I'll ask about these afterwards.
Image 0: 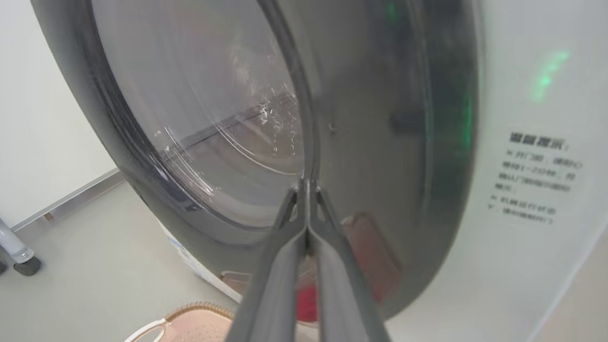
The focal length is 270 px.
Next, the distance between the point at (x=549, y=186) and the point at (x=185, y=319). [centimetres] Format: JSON {"value_cm": 45.9}
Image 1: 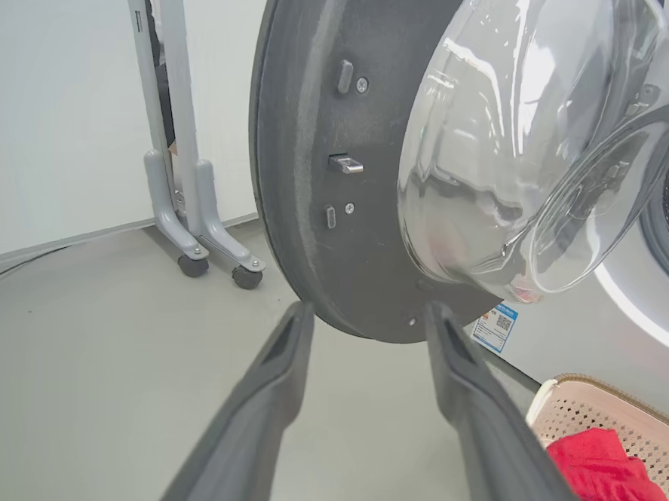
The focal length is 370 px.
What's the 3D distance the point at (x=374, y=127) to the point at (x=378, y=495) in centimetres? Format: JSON {"value_cm": 45.5}
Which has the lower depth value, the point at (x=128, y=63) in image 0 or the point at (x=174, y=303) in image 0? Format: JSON {"value": "point at (x=128, y=63) in image 0"}
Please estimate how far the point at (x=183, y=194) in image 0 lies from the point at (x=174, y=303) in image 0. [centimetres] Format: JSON {"value_cm": 35.6}
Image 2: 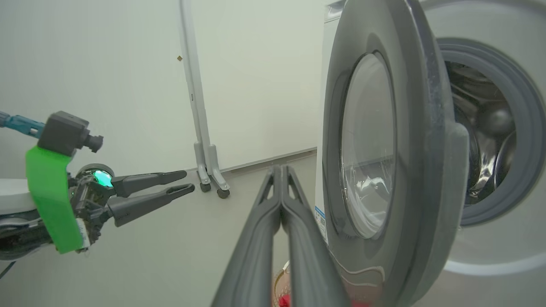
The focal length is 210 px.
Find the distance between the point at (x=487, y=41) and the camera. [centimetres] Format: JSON {"value_cm": 26.1}
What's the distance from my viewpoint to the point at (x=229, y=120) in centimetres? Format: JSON {"value_cm": 107.8}
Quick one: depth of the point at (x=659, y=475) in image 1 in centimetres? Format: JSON {"value_cm": 44.9}
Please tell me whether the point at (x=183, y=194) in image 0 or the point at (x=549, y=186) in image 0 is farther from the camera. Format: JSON {"value": "point at (x=183, y=194) in image 0"}
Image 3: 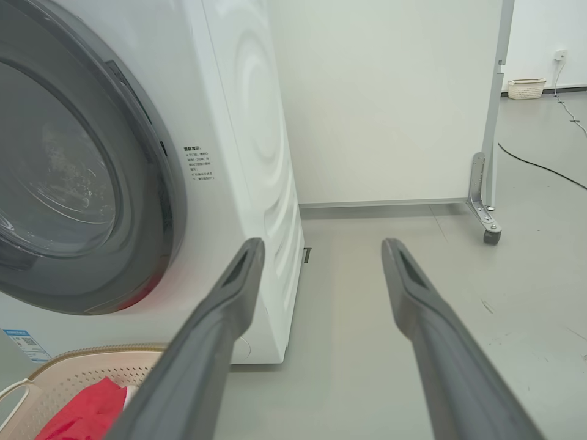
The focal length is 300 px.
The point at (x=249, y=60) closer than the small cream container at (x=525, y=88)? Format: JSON {"value": true}
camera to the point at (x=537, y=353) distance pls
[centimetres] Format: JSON {"value_cm": 53.3}
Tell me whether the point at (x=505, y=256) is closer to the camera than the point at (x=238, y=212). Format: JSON {"value": false}
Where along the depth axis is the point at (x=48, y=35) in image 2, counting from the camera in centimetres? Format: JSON {"value_cm": 72.0}
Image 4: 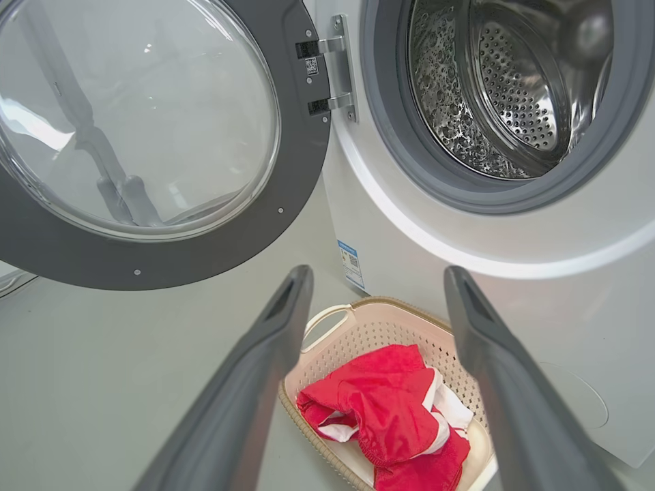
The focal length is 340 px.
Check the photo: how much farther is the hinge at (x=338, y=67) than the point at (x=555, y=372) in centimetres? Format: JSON {"value_cm": 6.4}
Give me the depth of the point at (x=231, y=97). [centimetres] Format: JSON {"value_cm": 39.8}
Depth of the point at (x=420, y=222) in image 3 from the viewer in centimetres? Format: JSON {"value_cm": 98.7}
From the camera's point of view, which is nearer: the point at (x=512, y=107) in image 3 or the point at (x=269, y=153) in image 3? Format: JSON {"value": "point at (x=269, y=153) in image 3"}
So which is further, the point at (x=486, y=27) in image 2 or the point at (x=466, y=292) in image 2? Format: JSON {"value": "point at (x=466, y=292) in image 2"}
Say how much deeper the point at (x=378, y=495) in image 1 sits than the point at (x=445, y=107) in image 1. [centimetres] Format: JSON {"value_cm": 24.4}
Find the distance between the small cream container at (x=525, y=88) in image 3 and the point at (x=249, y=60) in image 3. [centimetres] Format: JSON {"value_cm": 287.7}
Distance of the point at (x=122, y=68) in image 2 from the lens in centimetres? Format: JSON {"value_cm": 85.9}
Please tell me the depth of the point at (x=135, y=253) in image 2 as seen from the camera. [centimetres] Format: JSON {"value_cm": 69.9}
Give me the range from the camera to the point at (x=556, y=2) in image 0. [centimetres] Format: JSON {"value_cm": 7.9}
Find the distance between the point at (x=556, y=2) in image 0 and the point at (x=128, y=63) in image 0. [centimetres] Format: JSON {"value_cm": 35.3}
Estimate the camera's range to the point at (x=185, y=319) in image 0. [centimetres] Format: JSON {"value_cm": 40.4}
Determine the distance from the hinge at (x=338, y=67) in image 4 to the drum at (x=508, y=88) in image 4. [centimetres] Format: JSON {"value_cm": 34.2}
